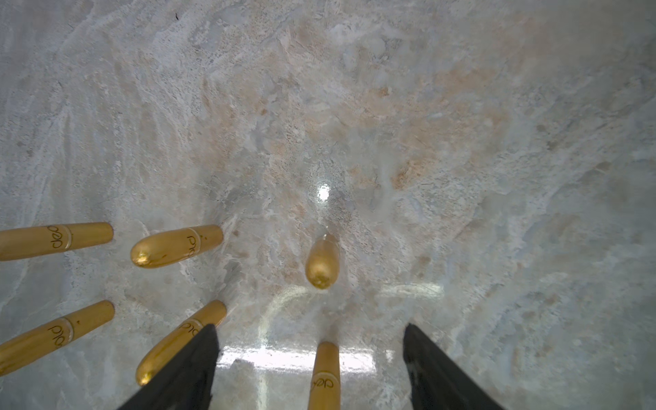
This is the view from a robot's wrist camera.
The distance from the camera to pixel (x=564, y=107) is 161 millimeters.
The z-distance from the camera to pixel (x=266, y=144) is 187 millimeters.
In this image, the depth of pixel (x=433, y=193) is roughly 172 millimeters.
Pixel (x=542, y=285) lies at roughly 163 millimeters from the camera.
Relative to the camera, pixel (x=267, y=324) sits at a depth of 187 millimeters.
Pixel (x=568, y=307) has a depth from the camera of 161 millimeters.
